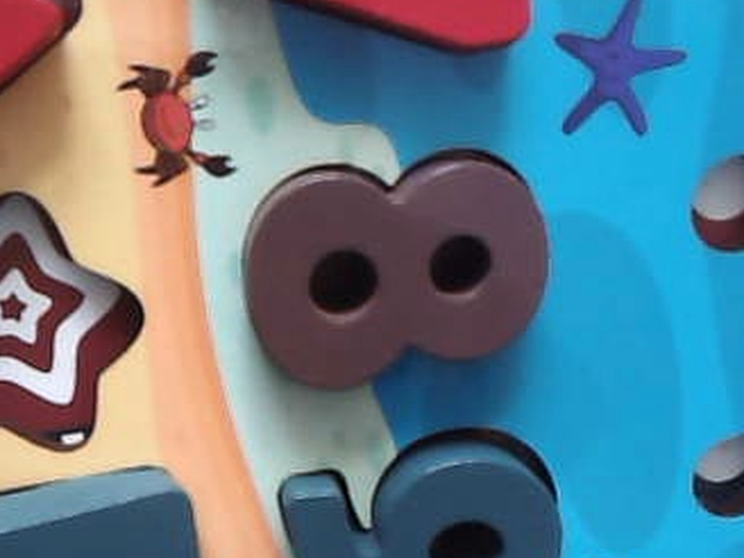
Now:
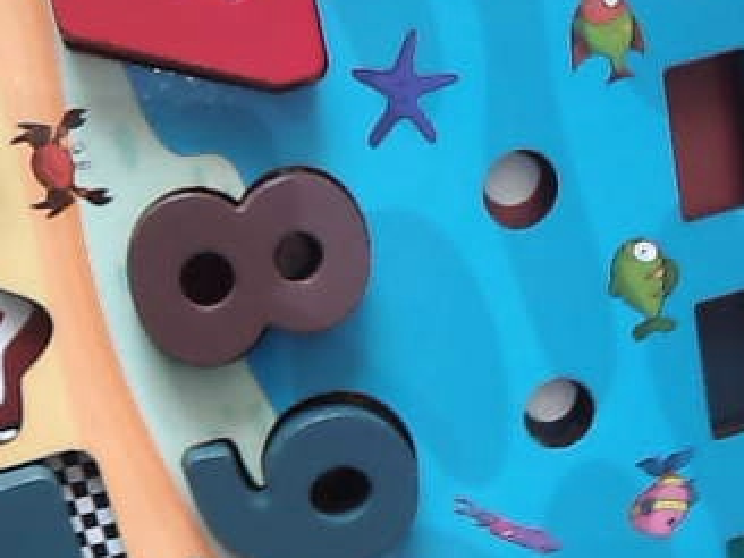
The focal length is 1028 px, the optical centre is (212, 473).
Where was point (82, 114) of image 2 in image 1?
[211, 59]
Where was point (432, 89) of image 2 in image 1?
[651, 67]
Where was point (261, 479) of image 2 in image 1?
[369, 521]
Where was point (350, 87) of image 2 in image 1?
[550, 55]
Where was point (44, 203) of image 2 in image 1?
[150, 167]
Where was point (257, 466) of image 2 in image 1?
[366, 505]
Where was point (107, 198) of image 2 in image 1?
[229, 168]
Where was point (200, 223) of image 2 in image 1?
[345, 213]
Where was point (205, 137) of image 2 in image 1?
[360, 102]
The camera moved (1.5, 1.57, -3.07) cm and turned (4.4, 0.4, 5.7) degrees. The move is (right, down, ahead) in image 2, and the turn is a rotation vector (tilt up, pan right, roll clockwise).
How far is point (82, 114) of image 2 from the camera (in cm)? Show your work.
Same point in image 1: (211, 59)
Lens distortion: small
Without the rotation = (211, 59) rotated by (-4.4, -0.4, -5.7) degrees = (168, 150)
Disparity in x = 168 - 82 = 86 px
Pixels from centre = 168 - 212 = -44 px
Depth = (focal length * move right - pixels from centre * move ahead) / disparity = (1028 * 1.5 - (-44) * (-3.07)) / 86 = (1542 - 135.08) / 86 = 1406.92 / 86 = 16.4 cm
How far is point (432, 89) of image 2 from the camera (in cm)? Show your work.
Same point in image 1: (651, 67)
Lens distortion: small
Without the rotation = (651, 67) rotated by (-4.4, -0.4, -5.7) degrees = (593, 117)
Disparity in x = 593 - 432 = 161 px
Pixels from centre = 593 - 212 = 381 px
Depth = (focal length * move right - pixels from centre * move ahead) / disparity = (1028 * 1.5 - 381 * (-3.07)) / 161 = (1542 - (-1169.67)) / 161 = 2711.67 / 161 = 16.8 cm
